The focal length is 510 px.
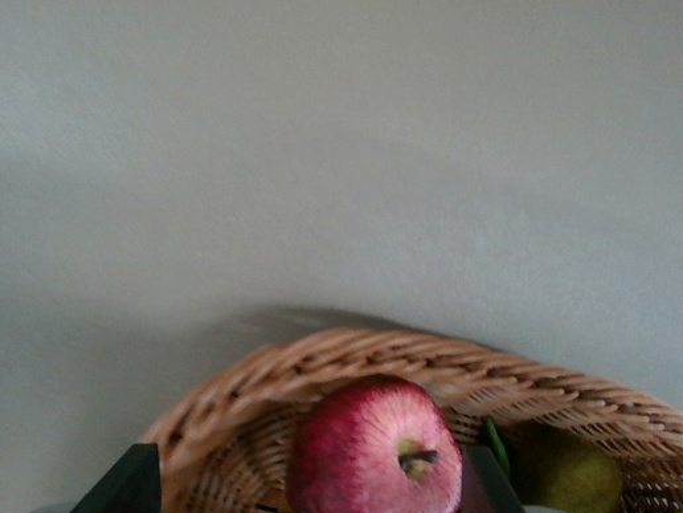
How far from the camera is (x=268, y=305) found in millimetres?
262

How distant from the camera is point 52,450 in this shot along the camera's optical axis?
0.25m

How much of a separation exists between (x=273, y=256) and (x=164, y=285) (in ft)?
0.18

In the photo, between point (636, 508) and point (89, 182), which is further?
point (636, 508)

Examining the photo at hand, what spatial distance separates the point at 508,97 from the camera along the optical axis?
279 mm

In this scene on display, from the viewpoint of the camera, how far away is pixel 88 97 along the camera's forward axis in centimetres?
24.2

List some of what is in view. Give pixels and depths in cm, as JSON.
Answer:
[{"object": "apple", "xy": [372, 469], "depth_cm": 18.9}, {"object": "basket wall", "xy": [352, 355], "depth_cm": 20.8}]

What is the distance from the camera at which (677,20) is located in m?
0.29

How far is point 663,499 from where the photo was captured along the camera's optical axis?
261 mm

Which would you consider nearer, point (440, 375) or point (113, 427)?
point (440, 375)

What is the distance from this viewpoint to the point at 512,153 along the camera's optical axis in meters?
0.28

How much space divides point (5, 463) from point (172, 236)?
0.447 feet

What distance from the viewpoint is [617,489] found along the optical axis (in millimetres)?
249

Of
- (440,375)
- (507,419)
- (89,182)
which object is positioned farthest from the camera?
(507,419)

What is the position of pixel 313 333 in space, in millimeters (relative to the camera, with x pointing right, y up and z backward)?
(-15, -40, -267)

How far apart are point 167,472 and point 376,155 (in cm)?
17.6

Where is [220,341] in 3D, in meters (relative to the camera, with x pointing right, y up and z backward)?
(-0.061, -0.043, -0.258)

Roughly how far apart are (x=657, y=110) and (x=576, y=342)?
141mm
